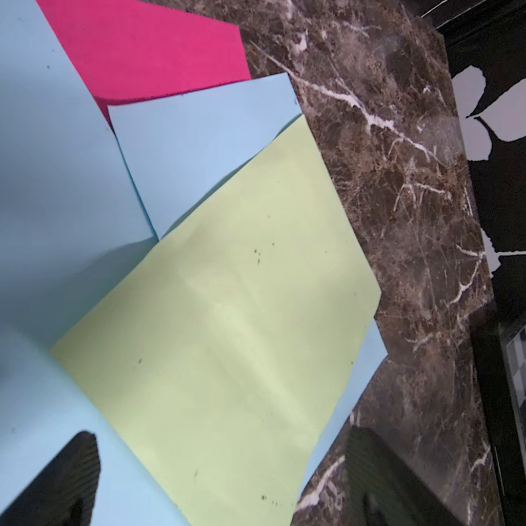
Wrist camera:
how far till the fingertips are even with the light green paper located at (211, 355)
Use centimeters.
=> 6.5
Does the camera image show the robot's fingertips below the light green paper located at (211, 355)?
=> yes
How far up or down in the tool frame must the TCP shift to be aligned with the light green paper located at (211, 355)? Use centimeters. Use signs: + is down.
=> 3.1
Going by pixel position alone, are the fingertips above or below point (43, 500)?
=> above
